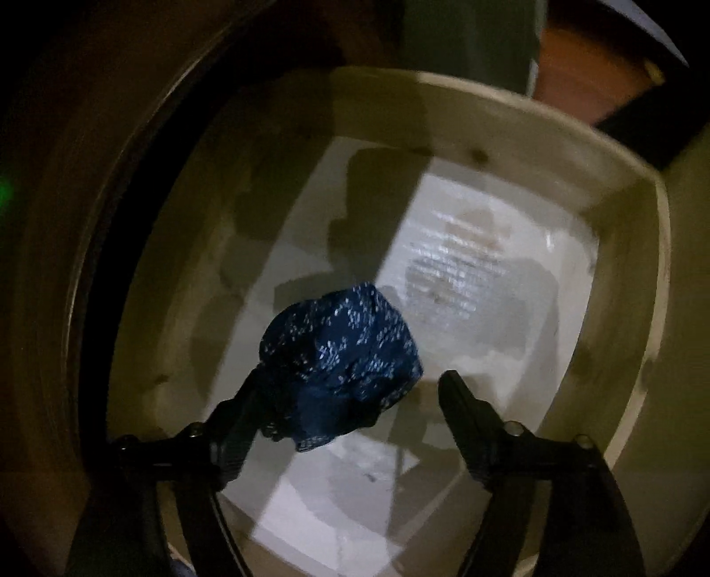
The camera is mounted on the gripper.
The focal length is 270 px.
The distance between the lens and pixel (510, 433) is 7cm.
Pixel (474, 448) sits 8cm from the camera.
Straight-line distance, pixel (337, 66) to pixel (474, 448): 20cm.
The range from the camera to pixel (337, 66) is 12cm.
